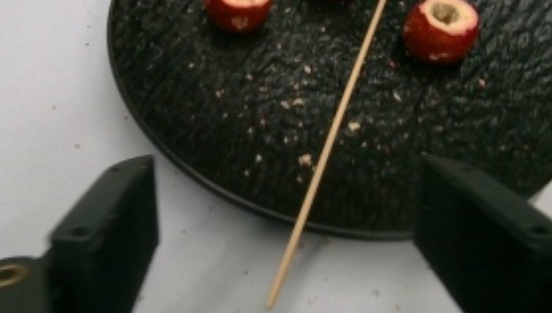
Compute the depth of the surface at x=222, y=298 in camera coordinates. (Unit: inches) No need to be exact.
Close to 6 in.
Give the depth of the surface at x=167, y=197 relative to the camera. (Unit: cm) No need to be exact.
I'd say 17 cm.
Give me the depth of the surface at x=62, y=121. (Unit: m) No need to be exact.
About 0.18 m.
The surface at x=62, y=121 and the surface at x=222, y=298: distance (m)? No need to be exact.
About 0.10 m.
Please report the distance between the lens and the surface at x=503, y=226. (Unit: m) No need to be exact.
That's 0.08 m.
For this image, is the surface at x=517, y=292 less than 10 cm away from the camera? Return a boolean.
true
